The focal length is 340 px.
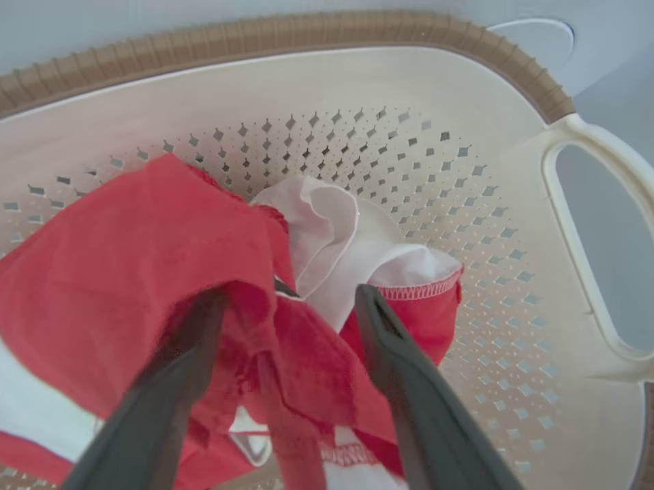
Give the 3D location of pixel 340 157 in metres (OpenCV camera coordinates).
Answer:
(0.008, -0.051, 0.195)

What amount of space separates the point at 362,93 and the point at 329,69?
24 millimetres

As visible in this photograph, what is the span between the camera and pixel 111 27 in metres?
0.099

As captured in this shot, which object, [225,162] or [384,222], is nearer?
[225,162]

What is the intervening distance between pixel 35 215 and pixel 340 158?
15.3cm

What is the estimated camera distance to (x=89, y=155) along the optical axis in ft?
0.417

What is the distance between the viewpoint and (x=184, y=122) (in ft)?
0.450

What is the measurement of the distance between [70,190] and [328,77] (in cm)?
12.3

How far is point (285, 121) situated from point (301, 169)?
1.49 inches

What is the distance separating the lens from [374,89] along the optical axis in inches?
6.18

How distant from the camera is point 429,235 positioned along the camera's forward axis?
0.211m

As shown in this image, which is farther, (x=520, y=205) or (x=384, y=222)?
(x=384, y=222)

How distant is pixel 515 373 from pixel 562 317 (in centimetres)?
4.2

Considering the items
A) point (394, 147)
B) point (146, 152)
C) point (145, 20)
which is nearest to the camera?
point (145, 20)

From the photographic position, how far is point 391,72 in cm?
14.8

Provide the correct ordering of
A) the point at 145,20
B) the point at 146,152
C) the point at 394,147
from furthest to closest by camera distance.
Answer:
the point at 394,147 → the point at 146,152 → the point at 145,20

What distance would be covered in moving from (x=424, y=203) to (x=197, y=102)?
136mm

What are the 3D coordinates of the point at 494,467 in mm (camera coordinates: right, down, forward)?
(27, 36, 55)

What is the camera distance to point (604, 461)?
0.444 ft

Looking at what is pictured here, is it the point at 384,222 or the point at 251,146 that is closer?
the point at 251,146

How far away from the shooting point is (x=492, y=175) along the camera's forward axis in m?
0.163

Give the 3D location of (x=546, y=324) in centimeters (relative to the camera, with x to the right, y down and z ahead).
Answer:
(10.0, 3.7, 16.0)

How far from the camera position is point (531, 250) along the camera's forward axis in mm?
160
